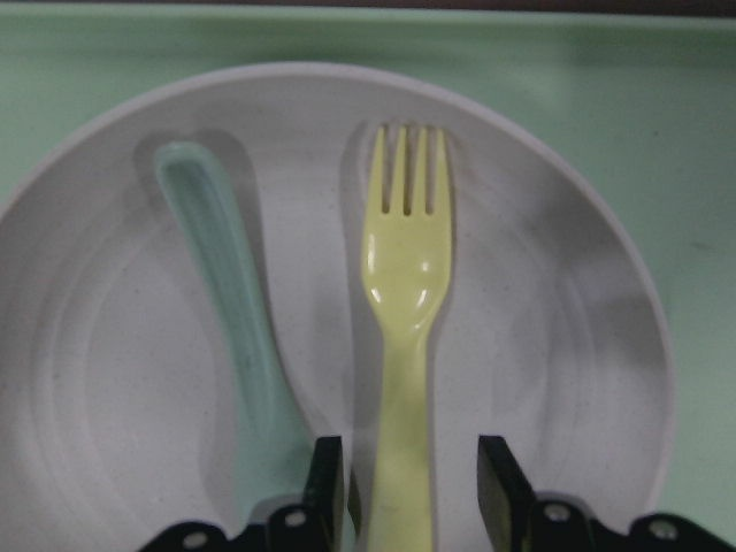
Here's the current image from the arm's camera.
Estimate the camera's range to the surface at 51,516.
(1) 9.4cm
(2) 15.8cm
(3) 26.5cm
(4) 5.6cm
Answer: 2
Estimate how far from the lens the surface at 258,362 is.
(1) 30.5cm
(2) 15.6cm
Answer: 2
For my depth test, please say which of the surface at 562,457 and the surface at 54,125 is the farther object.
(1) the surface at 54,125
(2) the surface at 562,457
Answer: 2
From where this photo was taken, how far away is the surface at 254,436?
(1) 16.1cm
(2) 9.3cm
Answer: 1
